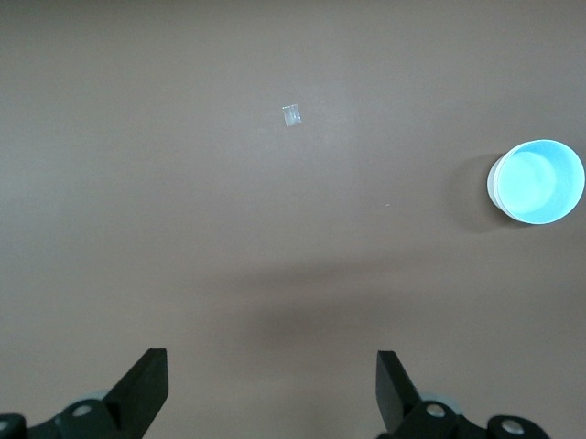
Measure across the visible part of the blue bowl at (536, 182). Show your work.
True size ≈ 11.8 cm
Edge pixels: (509, 152), (569, 212)
Size in pixels = √((569 - 509)² + (212 - 152)²) = 85 px
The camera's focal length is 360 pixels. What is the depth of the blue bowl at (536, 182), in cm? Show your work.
Depth = focal length × true size / size in pixels = 360 × 11.8 / 85 = 50.0 cm
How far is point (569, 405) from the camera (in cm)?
56.4
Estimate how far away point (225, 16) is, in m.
0.528
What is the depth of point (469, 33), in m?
0.515
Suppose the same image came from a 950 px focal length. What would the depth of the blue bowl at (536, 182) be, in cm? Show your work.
Depth = focal length × true size / size in pixels = 950 × 11.8 / 85 = 131.9 cm
